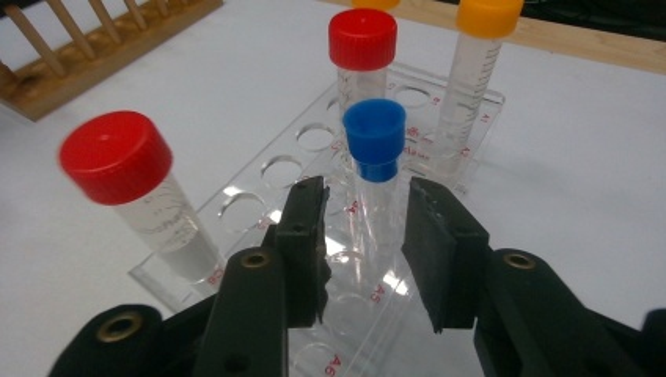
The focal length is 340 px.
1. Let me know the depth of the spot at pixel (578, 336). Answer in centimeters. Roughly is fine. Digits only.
5
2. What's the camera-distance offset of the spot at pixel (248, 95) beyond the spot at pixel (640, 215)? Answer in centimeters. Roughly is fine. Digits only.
10
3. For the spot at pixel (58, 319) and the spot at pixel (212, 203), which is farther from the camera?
spot at pixel (58, 319)
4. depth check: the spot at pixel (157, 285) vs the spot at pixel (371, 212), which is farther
spot at pixel (157, 285)
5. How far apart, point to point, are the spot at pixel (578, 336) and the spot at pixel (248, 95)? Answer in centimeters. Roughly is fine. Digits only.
28
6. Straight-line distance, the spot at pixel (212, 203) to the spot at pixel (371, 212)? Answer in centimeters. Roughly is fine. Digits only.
7
